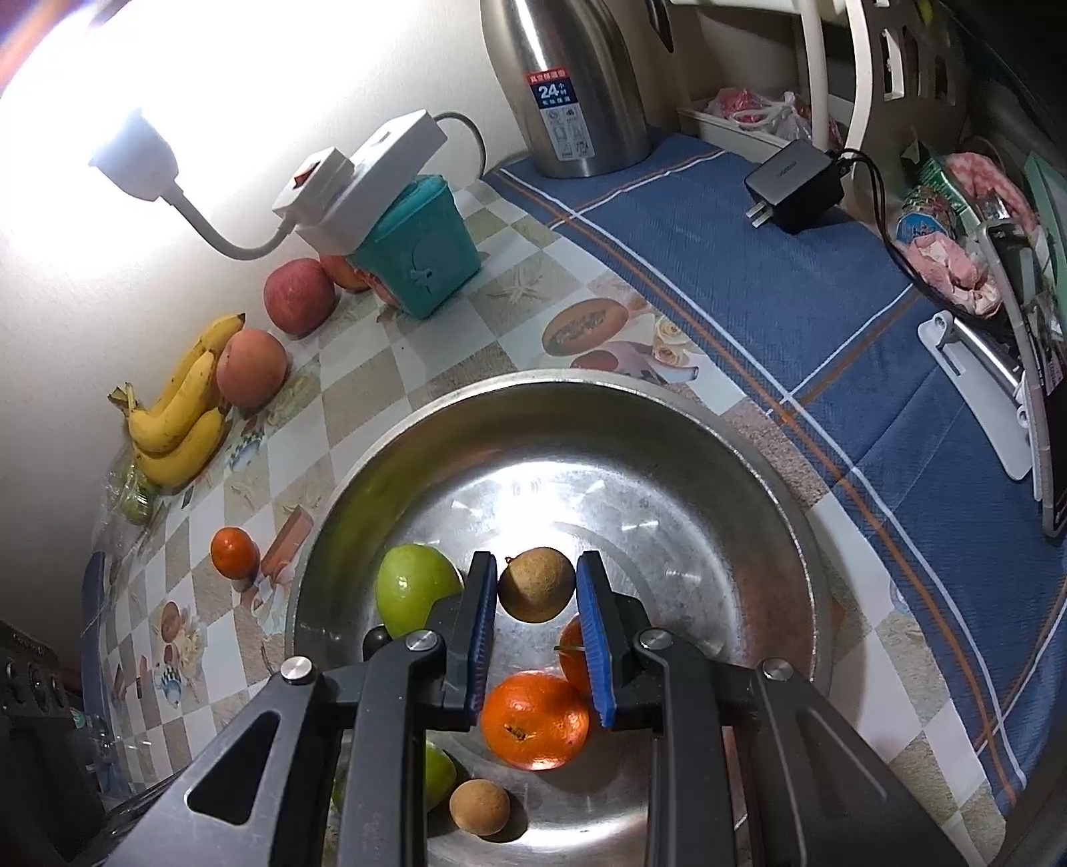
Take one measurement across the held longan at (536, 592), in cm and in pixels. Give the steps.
Actual size ≈ 2.4 cm
Edge pixels: (536, 547), (536, 623)
Apparent size = 623 - 547 = 76 px
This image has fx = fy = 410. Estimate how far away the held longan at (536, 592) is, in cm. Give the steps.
Depth = focal length × actual size / apparent size = 410 × 2.4 / 76 = 12.9 cm
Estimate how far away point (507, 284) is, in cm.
27.1
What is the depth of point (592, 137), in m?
0.283
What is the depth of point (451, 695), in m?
0.069
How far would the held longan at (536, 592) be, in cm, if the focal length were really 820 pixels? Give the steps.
Depth = focal length × actual size / apparent size = 820 × 2.4 / 76 = 25.9 cm
